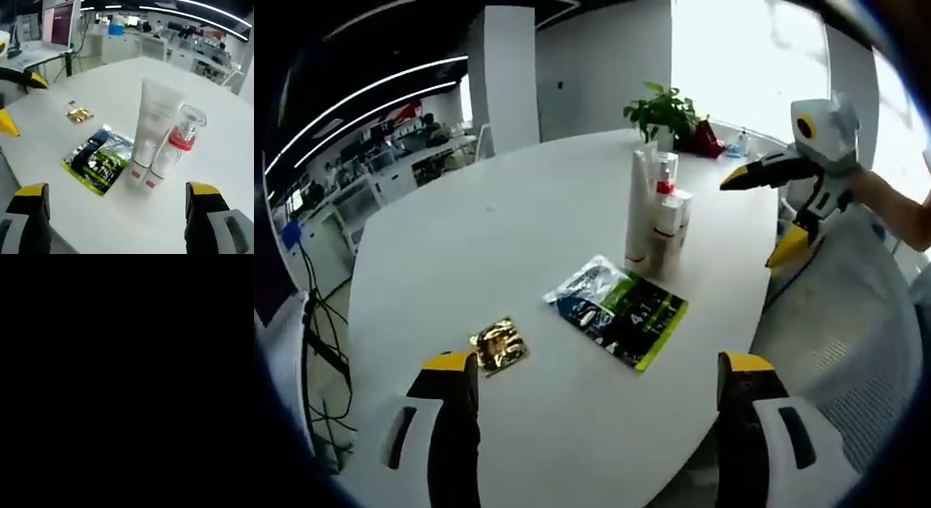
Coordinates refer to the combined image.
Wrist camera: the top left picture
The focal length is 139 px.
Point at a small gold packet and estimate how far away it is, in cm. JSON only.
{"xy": [79, 116], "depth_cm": 40.0}
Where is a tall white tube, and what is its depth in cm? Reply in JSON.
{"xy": [154, 123], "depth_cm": 19.2}
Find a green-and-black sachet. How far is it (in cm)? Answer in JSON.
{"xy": [100, 154], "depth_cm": 29.8}
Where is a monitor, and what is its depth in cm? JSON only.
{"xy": [60, 22], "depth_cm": 48.0}
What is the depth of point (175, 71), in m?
0.873
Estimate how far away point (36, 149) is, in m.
0.290
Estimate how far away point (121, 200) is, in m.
0.226
